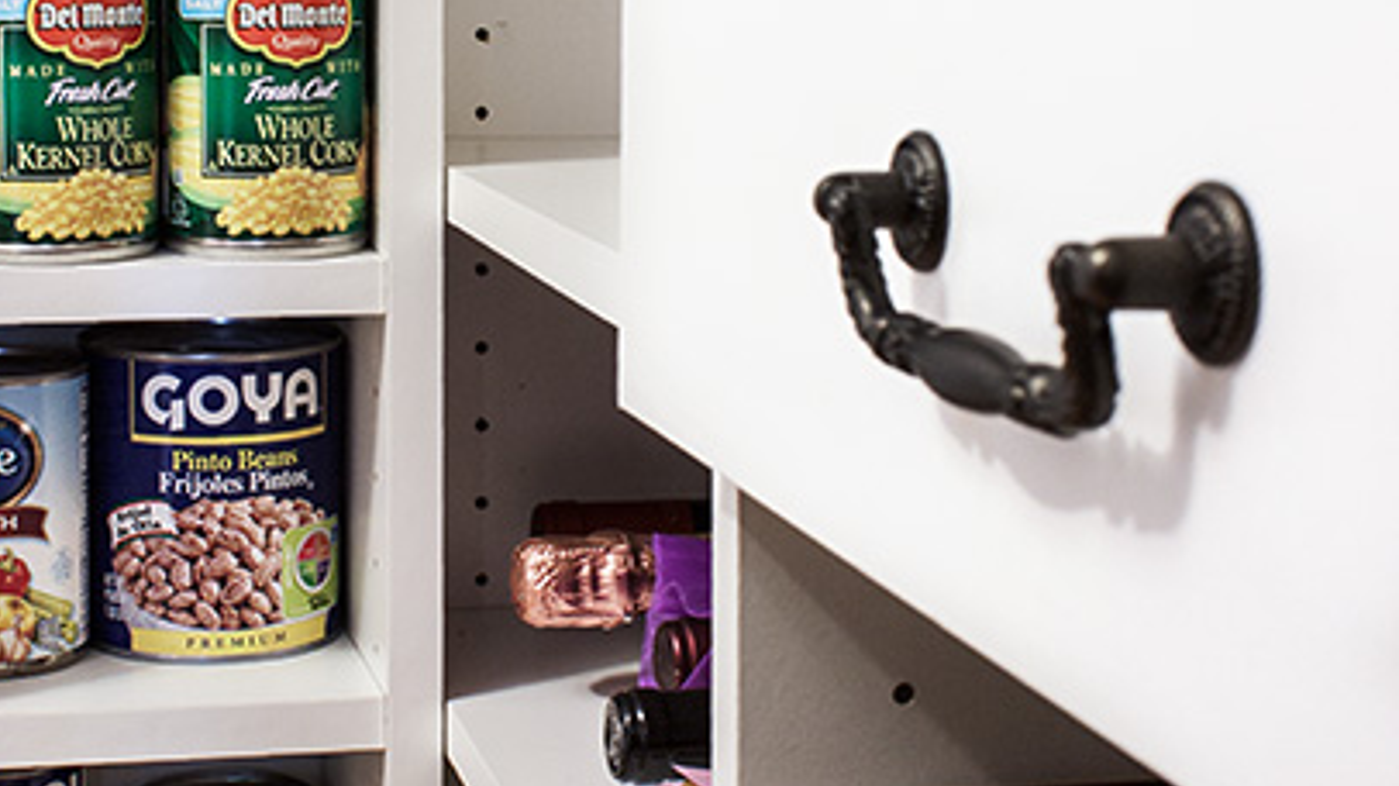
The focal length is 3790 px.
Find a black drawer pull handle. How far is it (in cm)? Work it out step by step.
Location: (1076, 277)
Edges: (842, 274), (1255, 315)
Size in pixels = sqrt((1255 - 842)^2 + (315 - 274)^2) = 415 px
Real size: about 9.5 cm
Depth = focal length * real size / size in pixels = 3790 * 9.5 / 415 = 86.8 cm
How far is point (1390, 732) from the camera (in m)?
0.83
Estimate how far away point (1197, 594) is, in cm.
87.1
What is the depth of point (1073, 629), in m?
0.91
